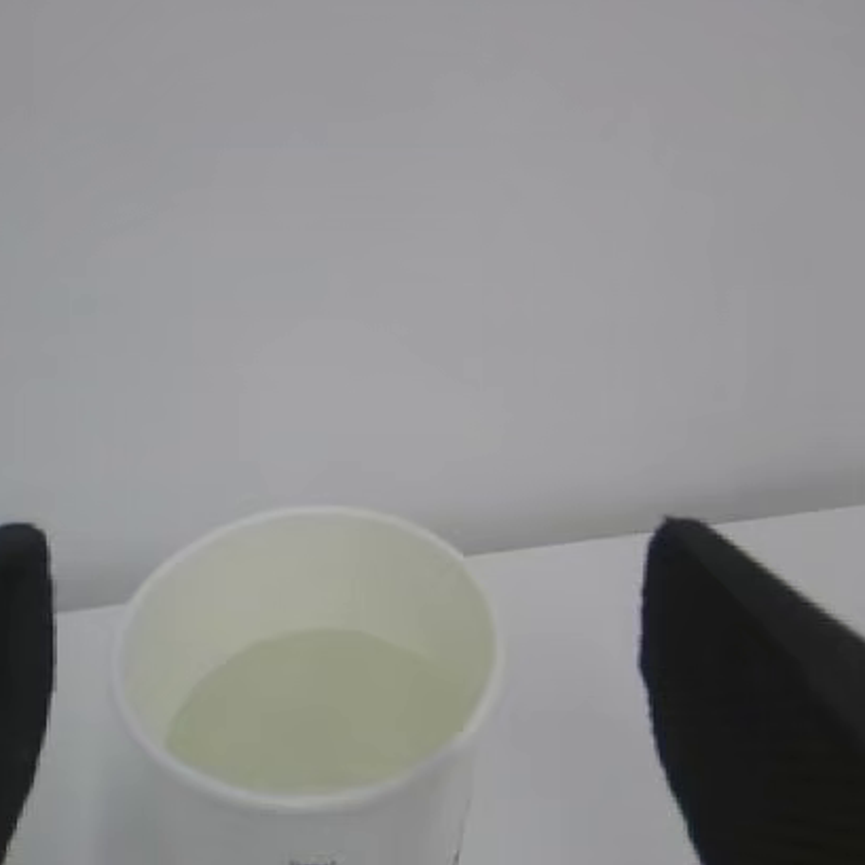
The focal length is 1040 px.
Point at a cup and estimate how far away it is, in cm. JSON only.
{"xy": [282, 591], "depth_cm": 26.7}
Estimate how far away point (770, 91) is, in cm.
37.0
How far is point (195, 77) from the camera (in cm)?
33.5
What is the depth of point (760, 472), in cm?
45.4
